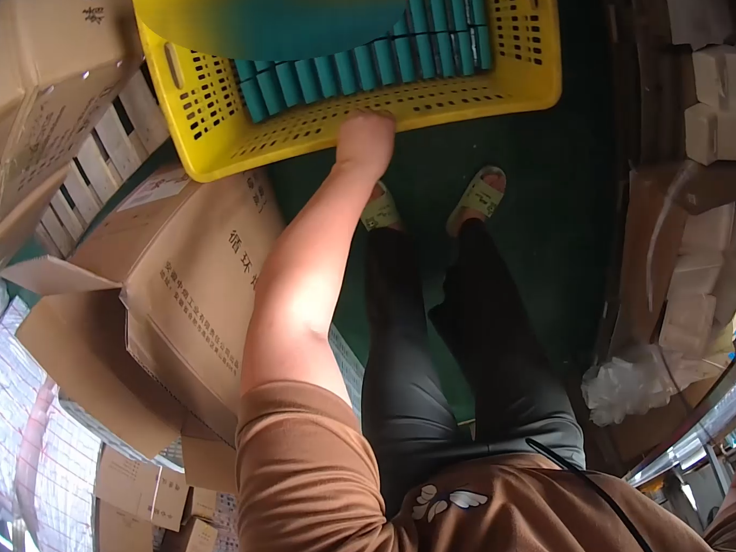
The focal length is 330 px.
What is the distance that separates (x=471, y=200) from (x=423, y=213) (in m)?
0.14

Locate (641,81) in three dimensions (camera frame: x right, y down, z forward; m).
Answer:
(0.533, -0.408, 0.411)

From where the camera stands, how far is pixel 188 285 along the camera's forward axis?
1.532 ft

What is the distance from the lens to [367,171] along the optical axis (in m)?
0.37

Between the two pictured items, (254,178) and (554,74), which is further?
(254,178)

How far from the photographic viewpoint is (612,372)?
3.124 ft

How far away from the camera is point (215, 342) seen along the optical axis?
1.679 feet

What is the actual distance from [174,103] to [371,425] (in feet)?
1.95

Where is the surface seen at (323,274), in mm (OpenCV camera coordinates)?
(-40, -1, 298)

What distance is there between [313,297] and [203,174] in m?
0.33

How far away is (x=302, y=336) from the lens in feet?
0.83

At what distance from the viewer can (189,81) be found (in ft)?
1.41

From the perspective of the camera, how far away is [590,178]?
0.95 meters

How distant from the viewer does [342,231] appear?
0.33m

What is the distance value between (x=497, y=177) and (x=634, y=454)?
4.596 feet

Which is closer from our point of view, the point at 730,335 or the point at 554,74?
the point at 554,74

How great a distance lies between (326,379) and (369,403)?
1.059ft

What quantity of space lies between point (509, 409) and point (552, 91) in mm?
502

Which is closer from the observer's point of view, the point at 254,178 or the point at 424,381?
the point at 424,381

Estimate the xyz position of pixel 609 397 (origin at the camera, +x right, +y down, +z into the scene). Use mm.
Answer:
(914, 486, 974)

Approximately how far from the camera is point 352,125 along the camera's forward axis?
15.17 inches
